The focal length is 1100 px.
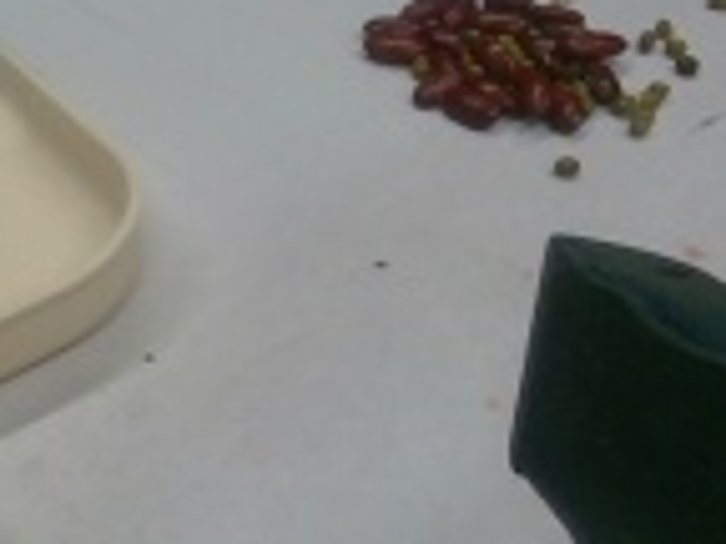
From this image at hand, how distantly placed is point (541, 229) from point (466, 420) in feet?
0.194

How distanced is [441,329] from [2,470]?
3.67 inches

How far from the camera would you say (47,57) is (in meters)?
0.308

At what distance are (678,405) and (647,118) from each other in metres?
0.204

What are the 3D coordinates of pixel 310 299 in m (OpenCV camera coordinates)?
(-0.012, 0.006, 0.239)

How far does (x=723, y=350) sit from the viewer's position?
92 millimetres

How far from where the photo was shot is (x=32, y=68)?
30.5 cm

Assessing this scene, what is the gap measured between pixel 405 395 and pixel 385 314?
2.2 centimetres

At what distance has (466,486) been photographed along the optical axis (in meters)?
0.205

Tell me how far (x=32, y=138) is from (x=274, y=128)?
0.062 meters

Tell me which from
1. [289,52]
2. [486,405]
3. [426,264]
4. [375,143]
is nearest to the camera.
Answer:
[486,405]

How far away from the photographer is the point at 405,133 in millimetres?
284

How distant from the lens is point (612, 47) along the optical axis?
1.005ft

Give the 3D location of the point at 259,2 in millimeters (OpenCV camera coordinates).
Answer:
(-31, -79, 331)

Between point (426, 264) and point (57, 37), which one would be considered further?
point (57, 37)

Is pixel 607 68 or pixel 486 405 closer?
pixel 486 405

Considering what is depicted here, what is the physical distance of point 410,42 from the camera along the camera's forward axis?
0.309m

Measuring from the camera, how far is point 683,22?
1.054 feet

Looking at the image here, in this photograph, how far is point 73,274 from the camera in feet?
0.720

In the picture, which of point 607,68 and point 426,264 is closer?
point 426,264

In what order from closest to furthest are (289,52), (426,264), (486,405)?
(486,405) < (426,264) < (289,52)

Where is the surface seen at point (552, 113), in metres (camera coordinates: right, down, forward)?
(0.042, -0.037, 0.285)

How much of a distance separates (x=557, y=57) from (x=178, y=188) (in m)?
0.102
